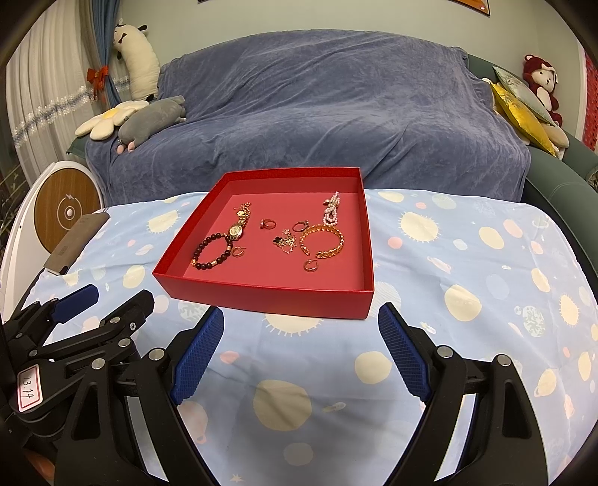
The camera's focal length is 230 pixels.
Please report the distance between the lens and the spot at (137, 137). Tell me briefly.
The spot at (137, 137) sits 85.9 cm from the camera.
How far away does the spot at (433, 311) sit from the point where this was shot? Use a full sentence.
The estimated depth of the spot at (433, 311) from the camera is 21.4 cm.
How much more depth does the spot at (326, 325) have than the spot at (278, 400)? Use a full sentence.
From the viewpoint, the spot at (326, 325) is farther than the spot at (278, 400) by approximately 5.2 cm.
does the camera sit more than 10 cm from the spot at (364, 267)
Yes
